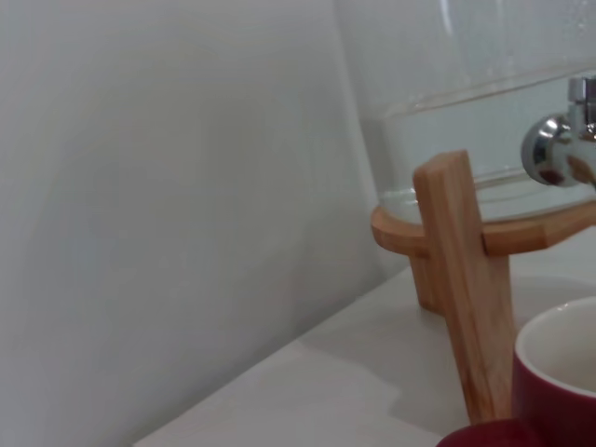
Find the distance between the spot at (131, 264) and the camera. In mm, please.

373 mm

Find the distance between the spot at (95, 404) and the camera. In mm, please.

360 mm

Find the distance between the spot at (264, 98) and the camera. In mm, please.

440 mm

